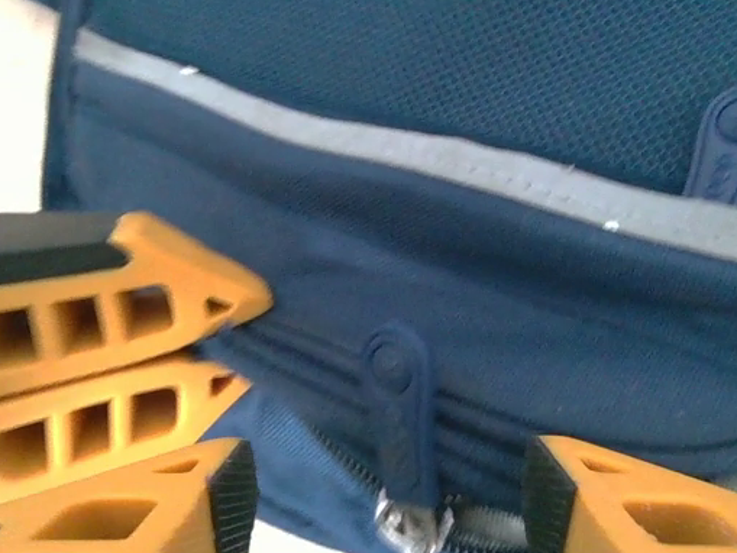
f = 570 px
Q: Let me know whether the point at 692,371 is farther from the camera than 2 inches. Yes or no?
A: Yes.
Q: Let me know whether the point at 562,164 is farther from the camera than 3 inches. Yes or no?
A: Yes.
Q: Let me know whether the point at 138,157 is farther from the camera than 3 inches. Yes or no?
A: Yes.
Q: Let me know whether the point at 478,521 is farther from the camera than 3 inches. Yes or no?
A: Yes.
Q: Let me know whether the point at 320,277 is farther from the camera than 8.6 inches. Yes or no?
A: No.
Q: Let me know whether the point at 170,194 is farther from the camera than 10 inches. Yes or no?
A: No.
